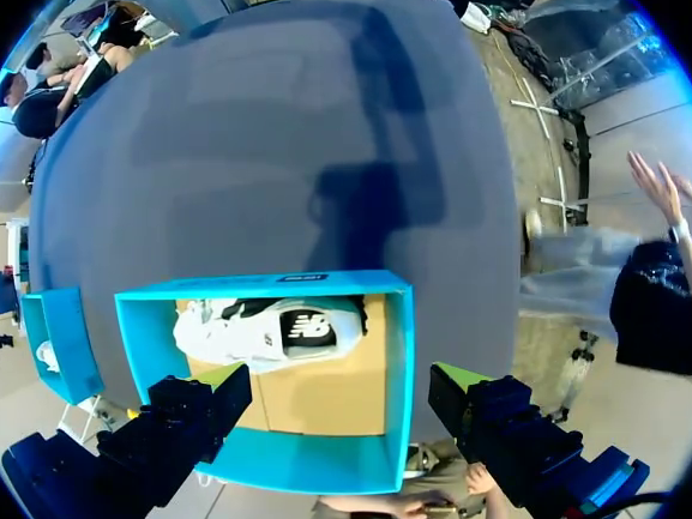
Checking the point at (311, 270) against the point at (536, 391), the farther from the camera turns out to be the point at (536, 391).
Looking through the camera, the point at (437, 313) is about 364 mm away.
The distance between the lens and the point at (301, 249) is 364 mm.
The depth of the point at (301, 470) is 285 mm.
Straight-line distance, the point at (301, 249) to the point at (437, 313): 225 mm.
